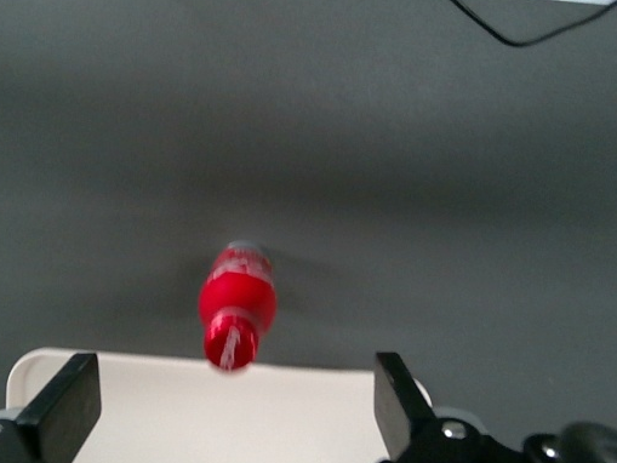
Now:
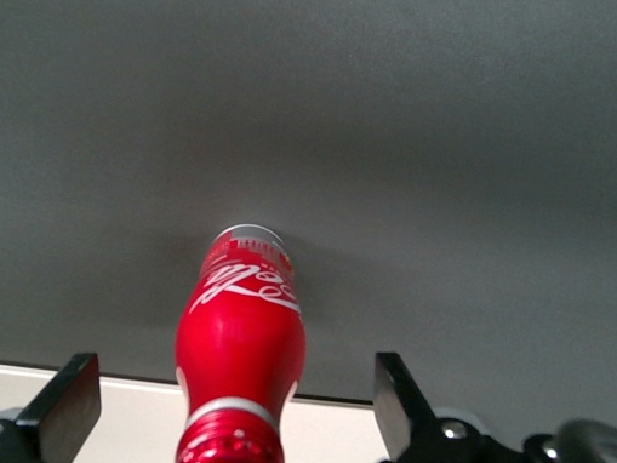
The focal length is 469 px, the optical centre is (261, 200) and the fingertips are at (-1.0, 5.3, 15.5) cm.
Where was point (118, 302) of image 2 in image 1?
[151, 301]
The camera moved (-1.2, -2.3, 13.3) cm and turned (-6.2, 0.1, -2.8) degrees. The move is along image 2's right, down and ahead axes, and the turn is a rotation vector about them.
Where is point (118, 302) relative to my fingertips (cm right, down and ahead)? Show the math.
Match in image 1: (151, 301)
Lens distortion: small
Corrected for the turn = (151, 301) rotated by (6.2, -0.1, 2.8) degrees = (148, 244)
Parallax in y = 244 - 302 = -58 px
Pixels from centre = 244 - 200 = 44 px
Depth = (focal length * move down - pixels from centre * move ahead) / parallax = (469 * (-2.3) - 44 * 13.3) / (-58) = (-1078.7 - 585.2) / (-58) = -1663.9 / (-58) = 28.7 cm
Right of the camera = (x - centre x) * depth / focal length = (118 - 261) * 28.7 / 469 = -8.8 cm
Down from the camera = (y - centre y) * depth / focal length = (302 - 200) * 28.7 / 469 = 6.2 cm
From the fingertips = (right, down, depth) - fingertips = (-8.8, 6.2, 28.7) - (-1.0, 5.3, 15.5) = (-7.8, 0.9, 13.2) cm
Would the fingertips close on that exact spot? no
